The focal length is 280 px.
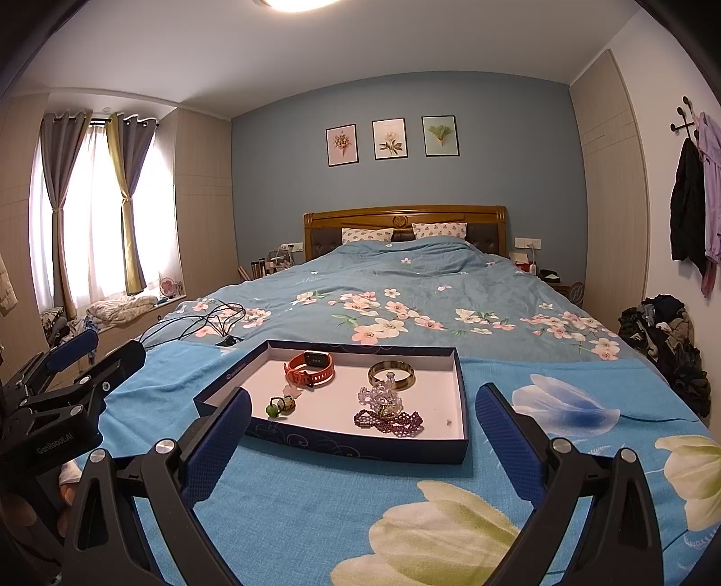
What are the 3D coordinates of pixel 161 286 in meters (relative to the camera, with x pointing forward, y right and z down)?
(2.151, -1.938, -0.250)

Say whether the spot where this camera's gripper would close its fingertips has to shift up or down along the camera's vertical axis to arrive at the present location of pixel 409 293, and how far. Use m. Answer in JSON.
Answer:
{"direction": "up", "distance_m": 0.110}

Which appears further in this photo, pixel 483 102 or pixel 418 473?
pixel 483 102

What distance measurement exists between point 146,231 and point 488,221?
10.047 ft

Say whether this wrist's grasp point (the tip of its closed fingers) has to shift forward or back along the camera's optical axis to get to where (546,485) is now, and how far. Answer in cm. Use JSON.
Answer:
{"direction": "back", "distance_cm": 7.6}

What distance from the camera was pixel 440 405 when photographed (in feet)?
0.976

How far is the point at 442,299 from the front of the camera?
40.08 inches

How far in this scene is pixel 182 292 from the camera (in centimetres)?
222.0

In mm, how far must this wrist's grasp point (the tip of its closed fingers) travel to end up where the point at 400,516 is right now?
126

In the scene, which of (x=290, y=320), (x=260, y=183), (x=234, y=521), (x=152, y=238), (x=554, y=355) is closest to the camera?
(x=234, y=521)

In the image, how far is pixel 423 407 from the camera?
29.7 cm

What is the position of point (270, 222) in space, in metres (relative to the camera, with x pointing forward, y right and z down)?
(2.659, -0.949, -0.932)

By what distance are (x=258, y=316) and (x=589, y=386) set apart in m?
1.020

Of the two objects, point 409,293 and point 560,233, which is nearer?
point 409,293

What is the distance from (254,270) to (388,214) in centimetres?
133.0

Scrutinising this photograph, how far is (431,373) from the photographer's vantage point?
14.46 inches

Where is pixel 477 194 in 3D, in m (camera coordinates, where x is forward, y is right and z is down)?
(2.046, 0.975, -1.000)

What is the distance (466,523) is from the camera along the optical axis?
149 millimetres

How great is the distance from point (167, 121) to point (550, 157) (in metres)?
3.618

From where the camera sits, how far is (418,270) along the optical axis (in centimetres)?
158.7

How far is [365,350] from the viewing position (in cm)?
40.0

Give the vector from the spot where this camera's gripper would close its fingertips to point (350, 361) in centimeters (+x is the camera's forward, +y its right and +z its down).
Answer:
(27.4, -1.8, 3.6)

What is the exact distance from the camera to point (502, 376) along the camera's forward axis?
33.0 cm

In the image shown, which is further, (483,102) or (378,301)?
(483,102)

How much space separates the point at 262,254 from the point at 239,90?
1786mm

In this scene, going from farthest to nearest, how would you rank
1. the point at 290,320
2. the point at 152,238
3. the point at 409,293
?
the point at 152,238 → the point at 409,293 → the point at 290,320

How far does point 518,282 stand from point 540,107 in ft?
6.387
